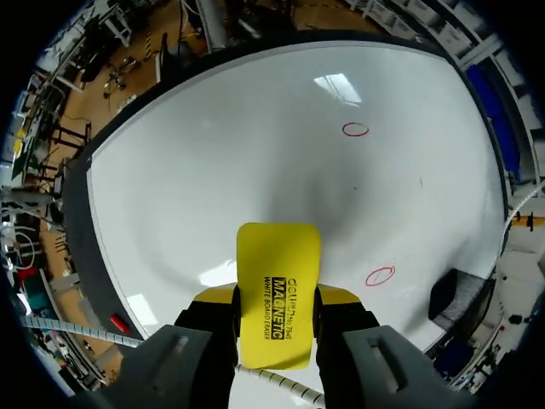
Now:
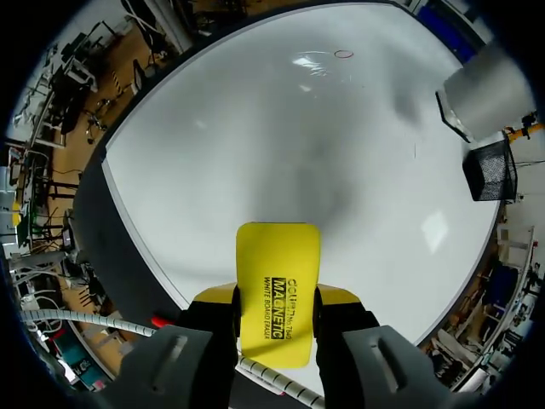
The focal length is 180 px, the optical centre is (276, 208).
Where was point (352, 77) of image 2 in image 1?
[347, 171]
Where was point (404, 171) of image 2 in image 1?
hidden
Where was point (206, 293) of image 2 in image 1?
on the gripper
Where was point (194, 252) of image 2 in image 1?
[147, 294]
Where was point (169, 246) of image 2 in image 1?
[130, 280]
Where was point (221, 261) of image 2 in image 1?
[166, 309]
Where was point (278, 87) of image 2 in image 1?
[250, 167]
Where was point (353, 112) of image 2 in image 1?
[325, 222]
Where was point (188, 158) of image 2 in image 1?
[150, 217]
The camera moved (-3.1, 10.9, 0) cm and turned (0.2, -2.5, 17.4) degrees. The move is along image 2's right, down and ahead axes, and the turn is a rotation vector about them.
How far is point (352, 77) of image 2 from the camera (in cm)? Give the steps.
In image 1: (347, 171)
Lens distortion: too large to triangulate
Depth by eye ≈ 17.0 cm
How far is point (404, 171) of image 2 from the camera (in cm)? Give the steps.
In image 1: hidden, so can't triangulate
Depth by eye ≈ 16.8 cm
